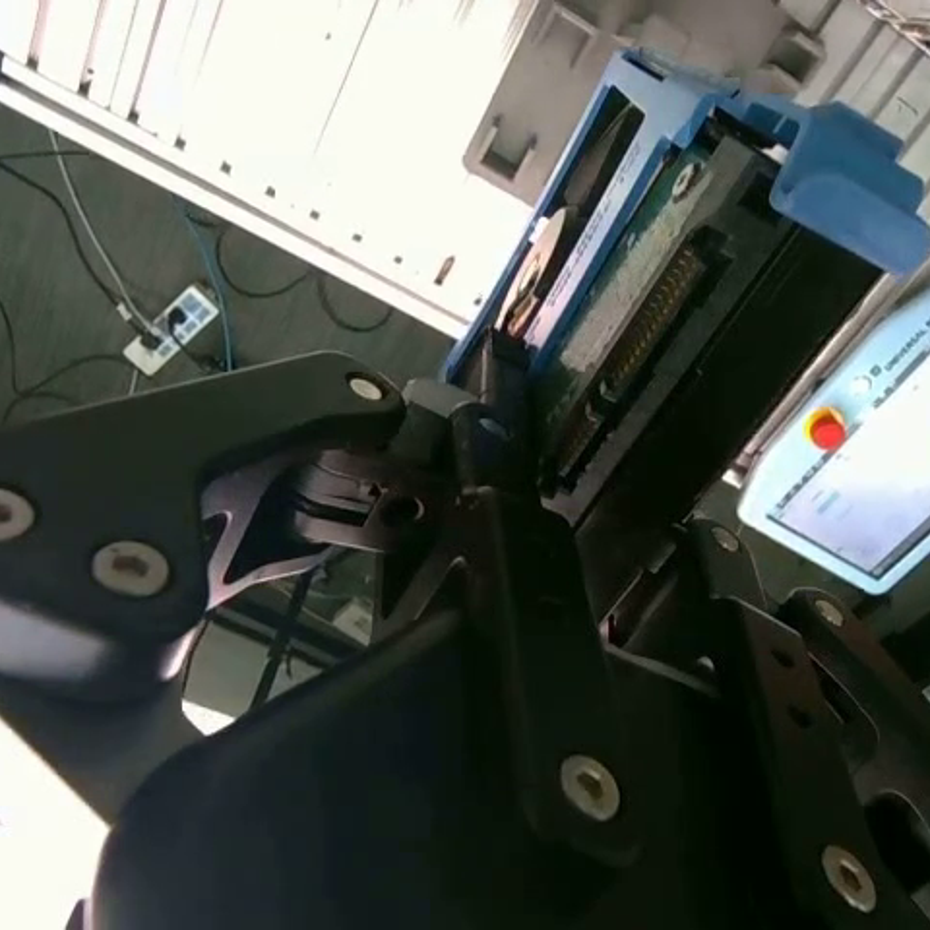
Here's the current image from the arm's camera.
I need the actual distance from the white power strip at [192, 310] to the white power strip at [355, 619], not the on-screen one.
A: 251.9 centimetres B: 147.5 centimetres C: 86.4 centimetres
C
